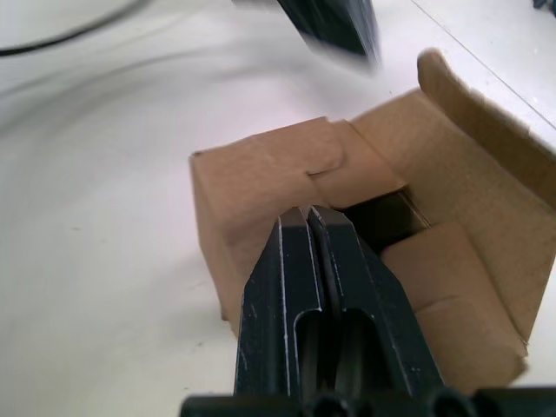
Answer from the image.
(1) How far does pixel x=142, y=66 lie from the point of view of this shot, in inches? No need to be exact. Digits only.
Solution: 9
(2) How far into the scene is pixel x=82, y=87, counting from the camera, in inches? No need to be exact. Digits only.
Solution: 8
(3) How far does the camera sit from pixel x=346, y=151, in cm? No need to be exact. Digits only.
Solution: 13
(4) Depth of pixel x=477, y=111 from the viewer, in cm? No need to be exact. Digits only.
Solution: 10
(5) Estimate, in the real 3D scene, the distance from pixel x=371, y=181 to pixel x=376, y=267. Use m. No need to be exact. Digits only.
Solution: 0.06
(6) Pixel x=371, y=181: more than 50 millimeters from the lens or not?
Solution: Yes.
